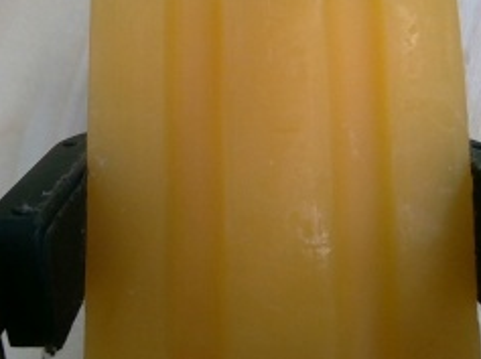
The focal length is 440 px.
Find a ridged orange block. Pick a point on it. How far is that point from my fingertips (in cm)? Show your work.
Where the fingertips would meet: at (267, 159), depth ≈ 11.4 cm
Ridged orange block: at (277, 169), depth ≈ 7.5 cm
Forward = object depth - fingertip depth = 7.5 - 11.4 = -3.9 cm
Right of the fingertips ≈ -0.2 cm
Down from the fingertips ≈ -0.1 cm
Straight-line distance = √(forward² + right² + down²) = √((-3.9)² + (-0.2)² + (-0.1)²) = 3.9 cm
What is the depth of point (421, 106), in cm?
7.6
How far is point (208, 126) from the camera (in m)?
0.076
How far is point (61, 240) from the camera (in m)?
0.070
